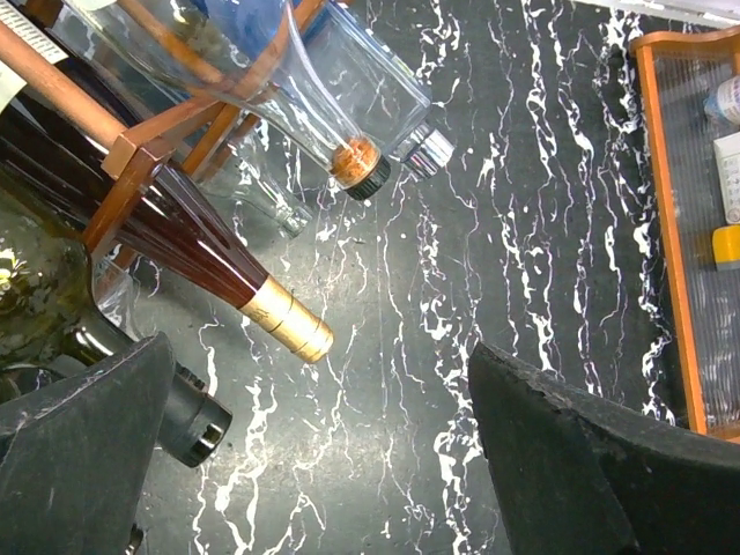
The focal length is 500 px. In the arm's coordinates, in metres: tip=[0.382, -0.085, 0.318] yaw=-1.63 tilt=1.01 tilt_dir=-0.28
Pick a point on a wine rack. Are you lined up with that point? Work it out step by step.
Wine rack: pixel (140, 145)
Where the gripper would land if it went straight down: (204, 332)
Error right in the picture: about -0.053 m
Error up in the picture: about 0.078 m
Picture right, in the arm's axes = (cos(yaw), sin(yaw)) = (cos(-1.63), sin(-1.63)) = (-0.059, -0.998)
Picture up, in the arm's axes = (-sin(yaw), cos(yaw)) = (0.998, -0.059)
Move = error right * picture right + error up * picture up = -0.053 * (-0.059, -0.998) + 0.078 * (0.998, -0.059) = (0.081, 0.048) m
Goal = tip + move = (0.382, -0.085) + (0.081, 0.048) = (0.463, -0.037) m
Length of the move = sqrt(0.081^2 + 0.048^2) = 0.094 m
Lined up (within 0.02 m)? 0.094 >= 0.02, so no
